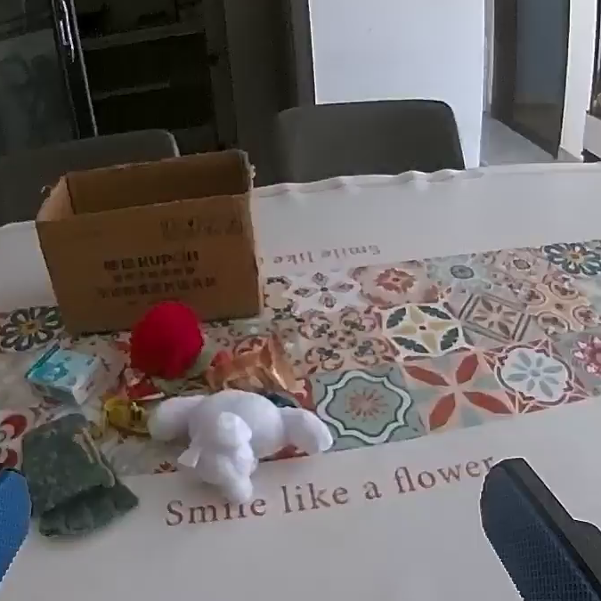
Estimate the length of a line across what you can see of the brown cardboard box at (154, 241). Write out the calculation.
Actual span ≈ 22.6 cm
Edges: (42, 253), (253, 232)
Span in pixels = √((253 - 42)² + (253 - 232)²) = 212 px
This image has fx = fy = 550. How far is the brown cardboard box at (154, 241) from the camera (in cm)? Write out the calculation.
Depth = focal length · actual span / span in pixels = 550 · 22.6 / 212 = 58.6 cm
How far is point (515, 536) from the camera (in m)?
0.09
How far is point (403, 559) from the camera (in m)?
0.36
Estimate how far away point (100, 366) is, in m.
0.55
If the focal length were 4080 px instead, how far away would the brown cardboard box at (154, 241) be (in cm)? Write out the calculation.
Depth = focal length · actual span / span in pixels = 4080 · 22.6 / 212 = 434.9 cm
